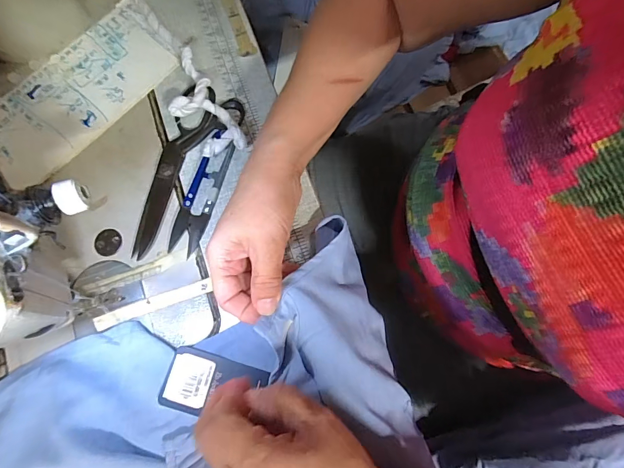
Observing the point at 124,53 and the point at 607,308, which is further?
the point at 124,53

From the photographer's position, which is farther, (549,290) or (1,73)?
(1,73)

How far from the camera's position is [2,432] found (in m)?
0.283

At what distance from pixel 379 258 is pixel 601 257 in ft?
1.052

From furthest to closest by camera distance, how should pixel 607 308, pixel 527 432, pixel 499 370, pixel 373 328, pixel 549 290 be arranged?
pixel 499 370, pixel 527 432, pixel 373 328, pixel 549 290, pixel 607 308

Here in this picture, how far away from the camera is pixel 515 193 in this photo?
242 millimetres

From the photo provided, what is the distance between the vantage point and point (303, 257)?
0.319m

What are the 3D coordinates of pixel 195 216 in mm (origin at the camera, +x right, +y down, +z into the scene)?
(-105, -16, 327)

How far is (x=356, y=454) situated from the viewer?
20.5cm

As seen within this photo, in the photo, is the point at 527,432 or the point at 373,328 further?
the point at 527,432

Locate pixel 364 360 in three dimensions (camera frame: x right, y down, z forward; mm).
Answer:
(39, 93, 272)

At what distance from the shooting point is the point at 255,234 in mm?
245

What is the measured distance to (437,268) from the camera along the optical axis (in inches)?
14.09

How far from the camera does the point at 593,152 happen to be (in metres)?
0.202

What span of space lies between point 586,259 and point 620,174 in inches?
2.02

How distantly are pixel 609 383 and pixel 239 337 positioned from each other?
253 mm

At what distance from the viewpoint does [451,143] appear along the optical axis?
0.369 meters

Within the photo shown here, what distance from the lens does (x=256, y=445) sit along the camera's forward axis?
0.186 metres

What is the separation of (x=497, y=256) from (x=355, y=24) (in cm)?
21.2

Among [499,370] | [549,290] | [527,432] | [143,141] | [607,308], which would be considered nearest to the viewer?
[607,308]

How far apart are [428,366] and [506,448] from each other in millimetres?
113

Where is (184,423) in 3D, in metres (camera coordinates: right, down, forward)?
(-0.097, 0.144, 0.277)

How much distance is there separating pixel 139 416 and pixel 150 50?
34.0 cm
